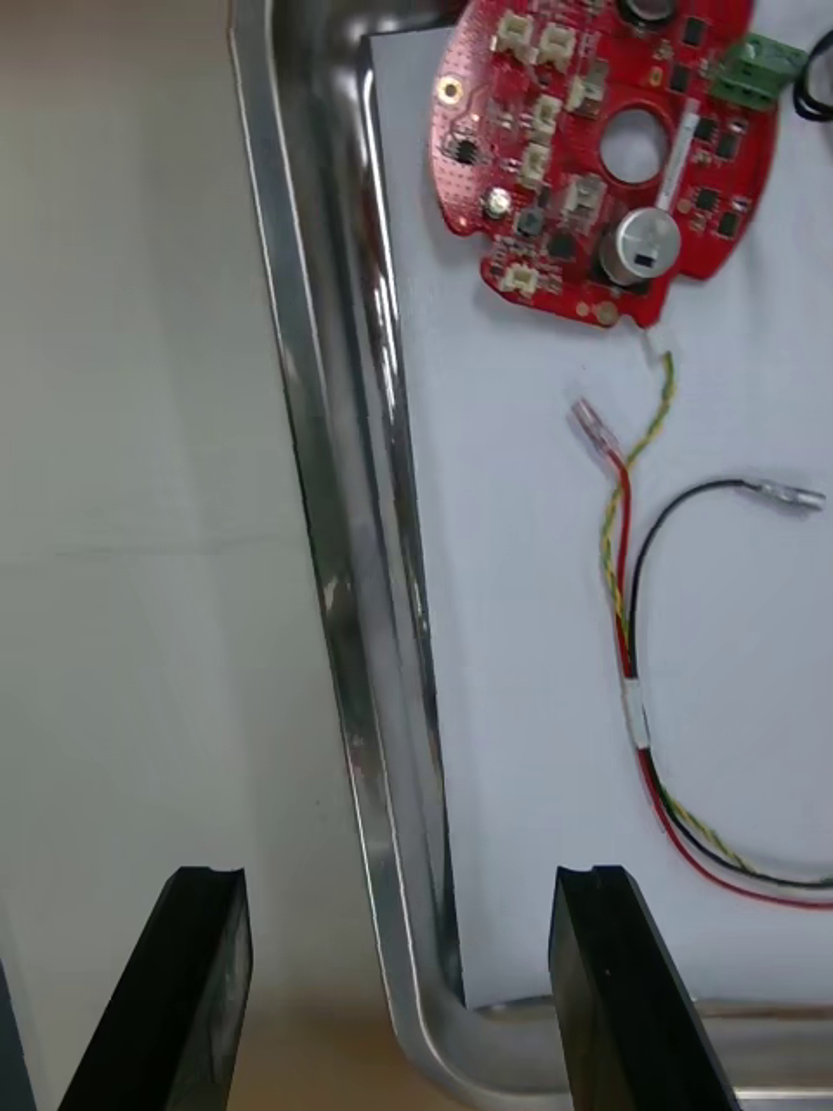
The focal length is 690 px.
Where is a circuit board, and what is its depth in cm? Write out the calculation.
Position in the image: (519, 117)
Opposite edges: (432, 164), (769, 164)
Apparent size = 769 − 432 = 337 px
Real size ≈ 9.0 cm
Distance from the camera = focal length × real size / apparent size = 690 × 9.0 / 337 = 18.4 cm
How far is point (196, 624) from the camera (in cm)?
22.7
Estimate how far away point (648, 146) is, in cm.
18.1
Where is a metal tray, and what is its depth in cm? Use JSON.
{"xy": [308, 94], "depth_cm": 17.8}
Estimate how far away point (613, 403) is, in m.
0.197
